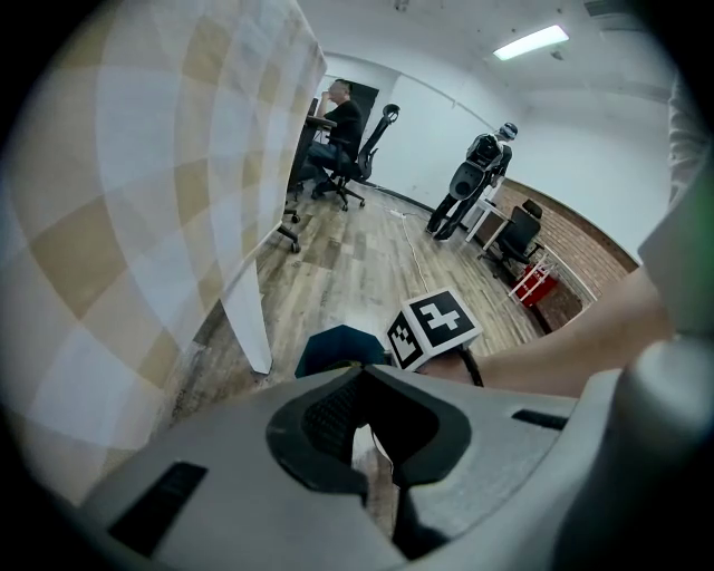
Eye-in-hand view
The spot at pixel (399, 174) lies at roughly 279cm from the camera.
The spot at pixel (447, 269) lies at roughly 156cm from the camera.
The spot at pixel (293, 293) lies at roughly 78cm from the camera.
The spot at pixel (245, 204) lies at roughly 15cm from the camera.
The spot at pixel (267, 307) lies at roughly 68cm from the camera.
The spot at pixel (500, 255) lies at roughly 222cm from the camera.
